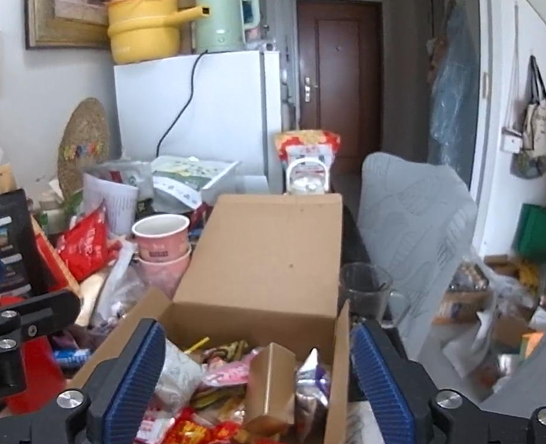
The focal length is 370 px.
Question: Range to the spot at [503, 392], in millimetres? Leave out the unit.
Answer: 535

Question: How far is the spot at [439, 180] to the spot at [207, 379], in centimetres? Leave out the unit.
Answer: 60.1

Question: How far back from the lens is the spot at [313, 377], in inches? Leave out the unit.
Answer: 16.1

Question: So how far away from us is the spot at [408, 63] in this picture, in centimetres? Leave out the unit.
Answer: 291.7

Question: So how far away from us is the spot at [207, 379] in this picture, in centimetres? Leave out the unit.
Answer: 37.4

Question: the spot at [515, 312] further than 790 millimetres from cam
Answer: yep

